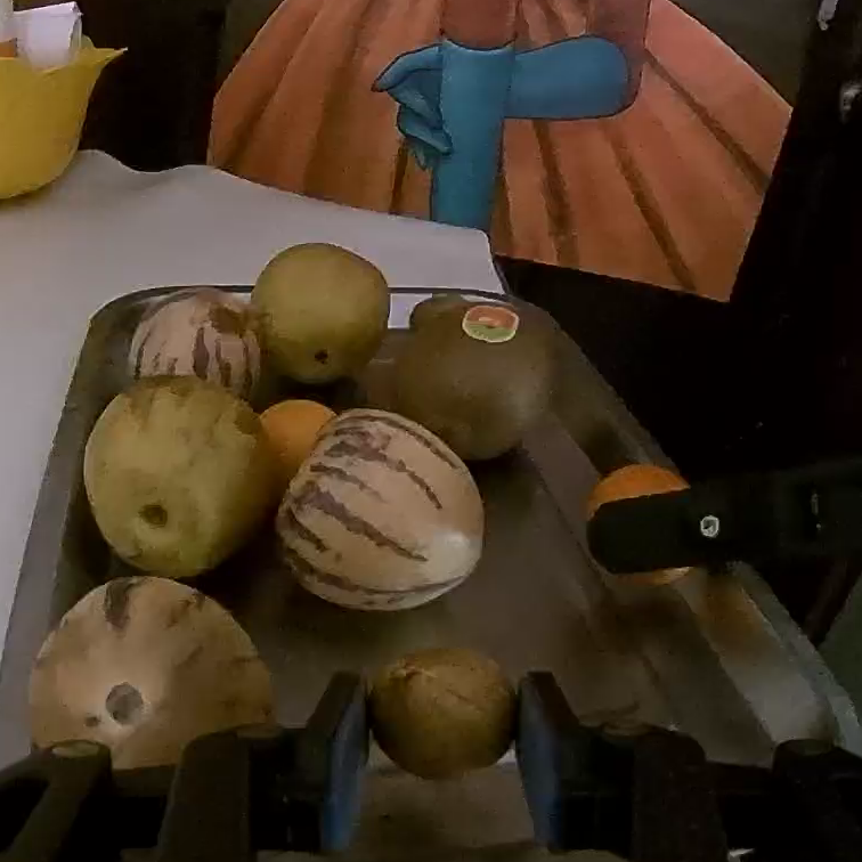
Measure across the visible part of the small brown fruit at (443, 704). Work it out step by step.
True span ≈ 2.5 cm
Opposite edges: (443, 648), (443, 780)
Span in the image = 780 - 648 = 132 px
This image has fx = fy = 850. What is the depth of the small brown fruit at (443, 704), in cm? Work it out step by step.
Depth = focal length · true span / span in the image = 850 · 2.5 / 132 = 16.1 cm
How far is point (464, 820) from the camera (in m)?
0.170
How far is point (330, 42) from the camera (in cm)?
74.2
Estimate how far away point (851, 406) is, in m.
0.851
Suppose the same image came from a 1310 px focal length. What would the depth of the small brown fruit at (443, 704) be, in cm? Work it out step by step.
Depth = focal length · true span / span in the image = 1310 · 2.5 / 132 = 24.8 cm
